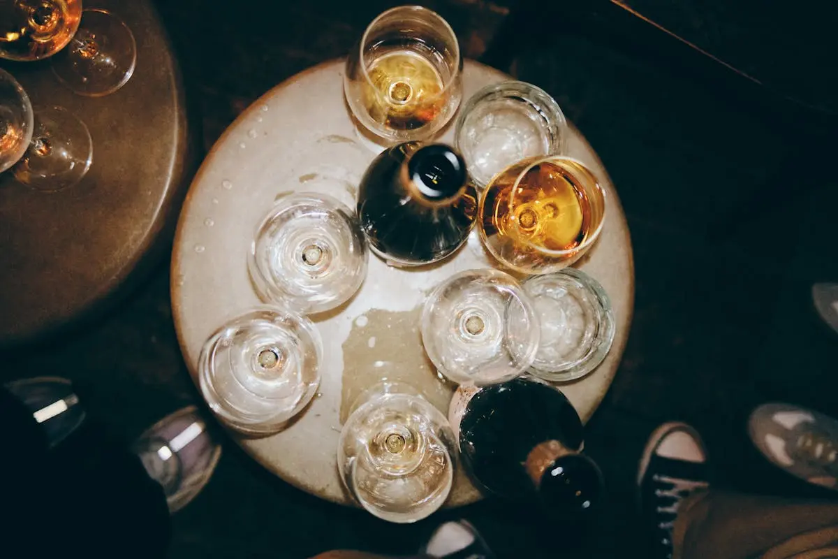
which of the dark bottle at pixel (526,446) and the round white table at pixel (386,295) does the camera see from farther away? round white table
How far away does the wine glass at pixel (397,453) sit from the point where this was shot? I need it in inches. 17.4
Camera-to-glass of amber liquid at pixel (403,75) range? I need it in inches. 18.0
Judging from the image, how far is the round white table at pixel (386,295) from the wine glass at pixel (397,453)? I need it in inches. 4.7
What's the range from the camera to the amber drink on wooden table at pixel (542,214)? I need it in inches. 17.5
